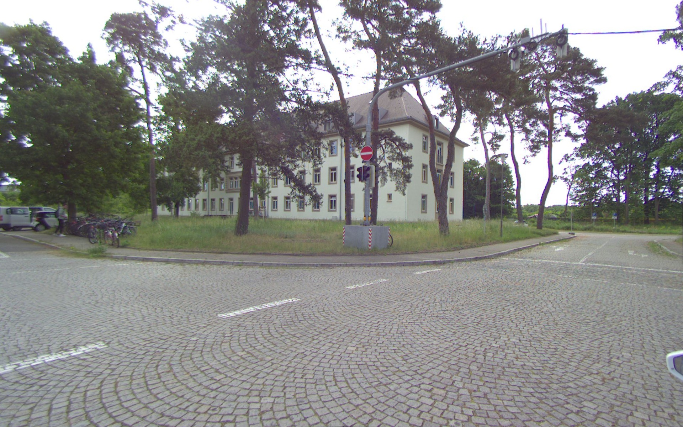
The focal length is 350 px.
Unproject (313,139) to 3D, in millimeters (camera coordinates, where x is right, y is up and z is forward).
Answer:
(-1863, 4468, 21179)

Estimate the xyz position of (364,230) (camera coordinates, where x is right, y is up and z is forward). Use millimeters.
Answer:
(825, -546, 13912)

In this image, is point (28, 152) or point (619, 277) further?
point (28, 152)

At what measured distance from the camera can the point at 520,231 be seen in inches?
1049

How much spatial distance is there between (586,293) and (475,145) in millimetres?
41638

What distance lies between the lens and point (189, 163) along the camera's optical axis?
1392cm

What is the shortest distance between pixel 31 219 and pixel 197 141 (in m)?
24.0

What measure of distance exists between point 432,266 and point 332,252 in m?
4.03

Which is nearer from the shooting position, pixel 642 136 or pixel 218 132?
pixel 218 132

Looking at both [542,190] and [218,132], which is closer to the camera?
[218,132]

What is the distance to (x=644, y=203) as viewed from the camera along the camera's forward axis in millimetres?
76161

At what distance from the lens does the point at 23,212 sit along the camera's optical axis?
2824 centimetres

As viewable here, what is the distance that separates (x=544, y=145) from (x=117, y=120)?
3849 cm

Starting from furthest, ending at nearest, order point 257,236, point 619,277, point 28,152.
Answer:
point 28,152, point 257,236, point 619,277

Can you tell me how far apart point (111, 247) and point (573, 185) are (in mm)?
90463

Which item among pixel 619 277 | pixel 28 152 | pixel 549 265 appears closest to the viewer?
pixel 619 277

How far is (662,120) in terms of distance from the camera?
1651cm

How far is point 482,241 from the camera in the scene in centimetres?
1910

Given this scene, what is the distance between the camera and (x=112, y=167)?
945 inches

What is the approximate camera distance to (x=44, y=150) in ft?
75.3

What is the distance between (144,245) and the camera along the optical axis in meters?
14.0

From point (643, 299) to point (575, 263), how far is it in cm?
553

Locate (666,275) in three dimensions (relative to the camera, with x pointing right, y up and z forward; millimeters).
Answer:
(8731, -1537, 9474)
